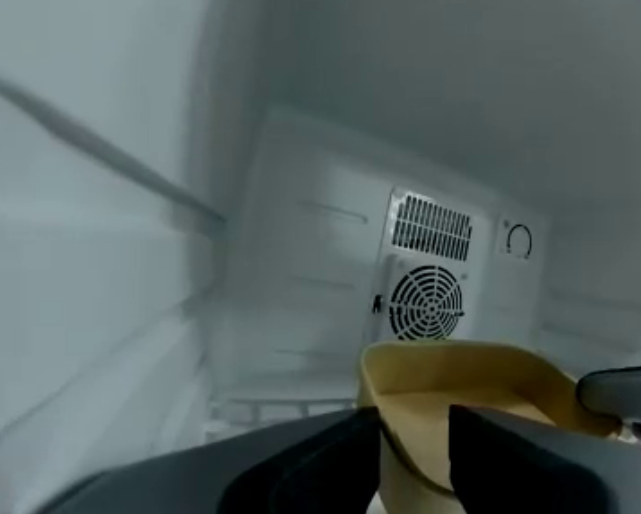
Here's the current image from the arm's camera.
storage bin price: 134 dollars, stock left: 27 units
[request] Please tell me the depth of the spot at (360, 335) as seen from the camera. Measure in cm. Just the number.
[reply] 23.2
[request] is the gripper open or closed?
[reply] it looks open
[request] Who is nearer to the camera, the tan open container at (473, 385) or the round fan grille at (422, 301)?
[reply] tan open container
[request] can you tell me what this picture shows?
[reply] a gripper is at a tan open container inside a white compartment that looks like a fridge or freezer, with vents on the back wall.
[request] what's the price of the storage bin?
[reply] 134 dollars
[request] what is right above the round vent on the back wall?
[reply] a rectangular slotted vent
